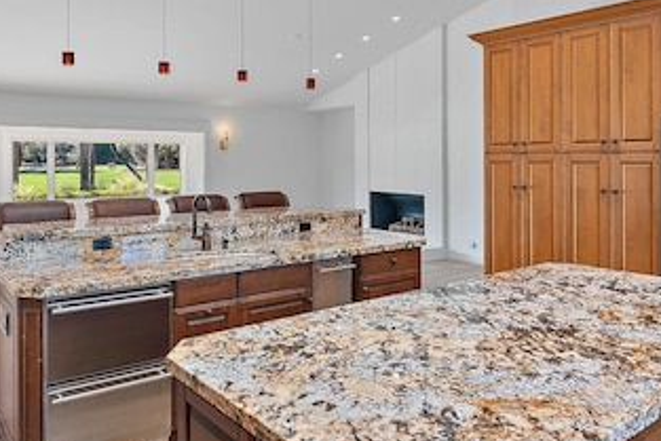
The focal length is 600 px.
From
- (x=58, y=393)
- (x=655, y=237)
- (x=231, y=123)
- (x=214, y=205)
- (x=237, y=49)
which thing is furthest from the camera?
(x=231, y=123)

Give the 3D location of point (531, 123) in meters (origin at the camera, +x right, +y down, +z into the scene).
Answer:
(1.41, -0.72, 4.42)

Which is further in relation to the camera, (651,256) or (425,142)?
(425,142)

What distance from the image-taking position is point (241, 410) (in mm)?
1283

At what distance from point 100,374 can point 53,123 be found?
6.31 metres

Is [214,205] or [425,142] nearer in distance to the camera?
[214,205]

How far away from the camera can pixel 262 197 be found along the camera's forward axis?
507cm

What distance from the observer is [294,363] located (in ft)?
5.01

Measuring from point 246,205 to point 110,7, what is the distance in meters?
2.68

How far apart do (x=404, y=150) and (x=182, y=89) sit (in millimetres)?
3374

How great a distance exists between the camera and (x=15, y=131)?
9855mm

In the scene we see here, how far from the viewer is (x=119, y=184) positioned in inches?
430

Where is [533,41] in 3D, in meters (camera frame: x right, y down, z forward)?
(1.43, -1.30, 4.33)

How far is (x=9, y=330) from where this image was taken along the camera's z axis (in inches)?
104

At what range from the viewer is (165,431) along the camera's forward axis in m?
3.00

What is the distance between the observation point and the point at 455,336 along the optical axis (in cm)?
180

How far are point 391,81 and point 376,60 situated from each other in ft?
1.25

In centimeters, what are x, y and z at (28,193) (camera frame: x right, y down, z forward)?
(-556, -50, 1043)

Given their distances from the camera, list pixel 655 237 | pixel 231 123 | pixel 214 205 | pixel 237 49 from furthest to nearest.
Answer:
1. pixel 231 123
2. pixel 237 49
3. pixel 214 205
4. pixel 655 237

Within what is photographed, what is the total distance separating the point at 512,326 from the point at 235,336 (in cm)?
83

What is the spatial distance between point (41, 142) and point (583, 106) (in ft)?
30.2

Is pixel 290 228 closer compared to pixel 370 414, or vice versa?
pixel 370 414

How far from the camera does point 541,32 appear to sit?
168 inches
